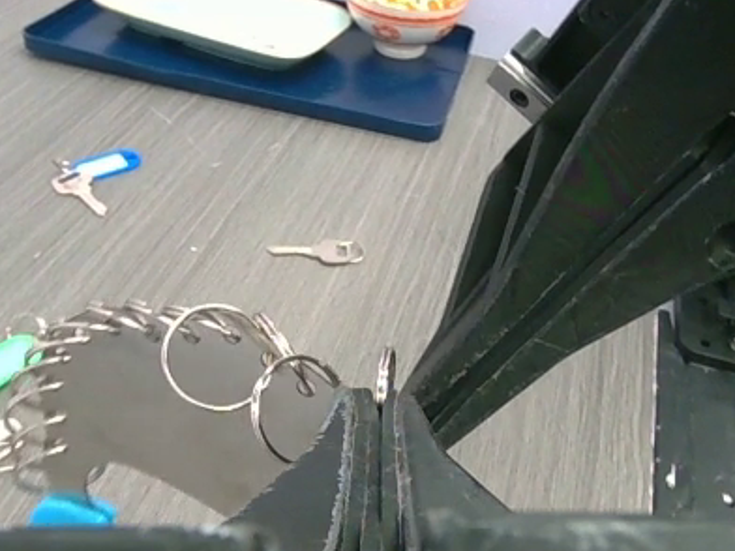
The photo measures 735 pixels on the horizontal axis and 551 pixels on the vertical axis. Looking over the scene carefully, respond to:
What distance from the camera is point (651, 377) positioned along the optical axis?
0.415 meters

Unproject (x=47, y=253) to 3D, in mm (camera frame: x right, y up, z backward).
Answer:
(-192, 13, -449)

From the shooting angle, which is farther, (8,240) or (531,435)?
(8,240)

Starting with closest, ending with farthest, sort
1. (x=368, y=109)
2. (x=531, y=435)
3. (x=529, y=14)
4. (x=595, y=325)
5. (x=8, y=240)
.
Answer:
1. (x=595, y=325)
2. (x=531, y=435)
3. (x=8, y=240)
4. (x=368, y=109)
5. (x=529, y=14)

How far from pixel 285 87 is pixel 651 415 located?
39.7cm

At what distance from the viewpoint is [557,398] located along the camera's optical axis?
1.299 feet

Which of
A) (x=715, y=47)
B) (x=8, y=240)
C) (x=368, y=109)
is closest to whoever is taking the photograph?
(x=715, y=47)

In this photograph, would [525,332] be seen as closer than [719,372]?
Yes

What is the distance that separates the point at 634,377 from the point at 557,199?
0.306m

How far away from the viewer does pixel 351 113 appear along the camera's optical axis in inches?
23.26

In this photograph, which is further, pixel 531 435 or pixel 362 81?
pixel 362 81

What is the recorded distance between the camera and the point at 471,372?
6.08 inches

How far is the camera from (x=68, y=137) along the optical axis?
54.6cm

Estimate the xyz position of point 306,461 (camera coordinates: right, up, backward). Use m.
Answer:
(-0.008, -0.026, -0.102)

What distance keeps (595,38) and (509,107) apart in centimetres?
49.2

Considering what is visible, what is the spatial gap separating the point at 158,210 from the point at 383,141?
18.6 centimetres

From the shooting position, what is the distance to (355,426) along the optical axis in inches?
4.61

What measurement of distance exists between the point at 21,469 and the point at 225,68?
15.66 inches

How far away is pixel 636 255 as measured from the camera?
0.138 metres

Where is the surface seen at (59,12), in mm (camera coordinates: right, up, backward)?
(-269, 230, -663)

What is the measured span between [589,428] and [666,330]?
0.340 ft

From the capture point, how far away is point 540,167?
172 millimetres

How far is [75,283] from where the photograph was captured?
1.417 feet
